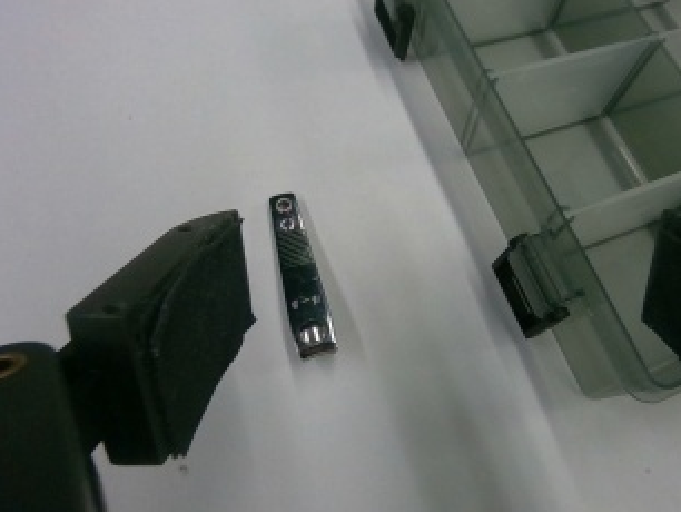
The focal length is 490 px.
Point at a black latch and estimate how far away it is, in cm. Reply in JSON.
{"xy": [528, 286], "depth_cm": 13.9}
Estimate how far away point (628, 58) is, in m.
0.162
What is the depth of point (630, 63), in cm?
16.6
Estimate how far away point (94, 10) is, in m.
0.193
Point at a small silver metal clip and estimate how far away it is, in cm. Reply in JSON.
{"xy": [303, 274], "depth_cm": 14.9}
